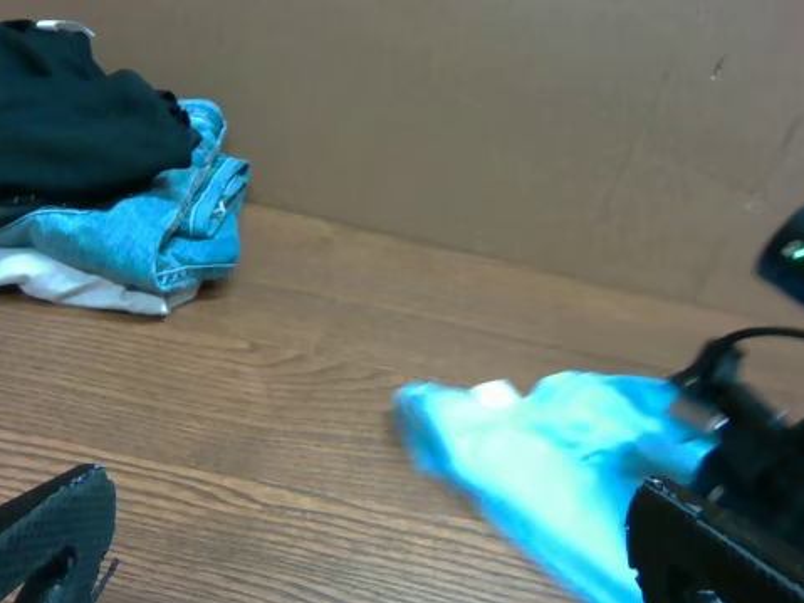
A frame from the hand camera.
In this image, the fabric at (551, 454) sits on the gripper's right.
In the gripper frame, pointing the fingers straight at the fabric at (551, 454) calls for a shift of 11.6 centimetres right and 17.4 centimetres down.
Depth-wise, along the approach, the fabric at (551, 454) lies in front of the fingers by 20.7 centimetres.
